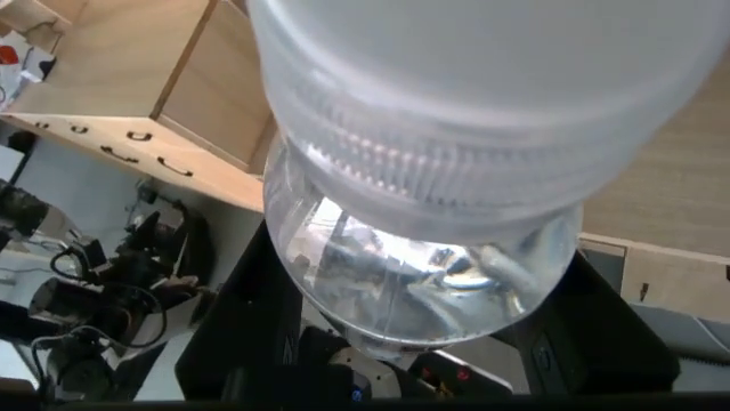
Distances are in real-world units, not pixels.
The straight-line distance between the spot at (221, 218) and the spot at (89, 371) is 1.492 m.
The estimated depth of the spot at (72, 354) from the camera is 0.593 m.
The spot at (112, 140) is at a depth of 1.160 m.
Of the spot at (221, 218) and the spot at (607, 209), the shallower in depth is the spot at (607, 209).
